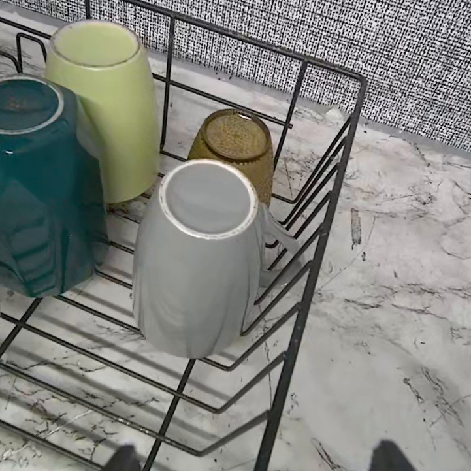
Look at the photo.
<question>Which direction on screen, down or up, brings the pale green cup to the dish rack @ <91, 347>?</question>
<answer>Down.</answer>
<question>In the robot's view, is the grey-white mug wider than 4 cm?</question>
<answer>Yes.</answer>
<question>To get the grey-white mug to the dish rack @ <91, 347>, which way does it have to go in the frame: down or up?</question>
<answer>Down.</answer>
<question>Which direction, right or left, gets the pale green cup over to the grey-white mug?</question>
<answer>Right.</answer>
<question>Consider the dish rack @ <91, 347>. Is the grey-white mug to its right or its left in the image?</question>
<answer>Right.</answer>
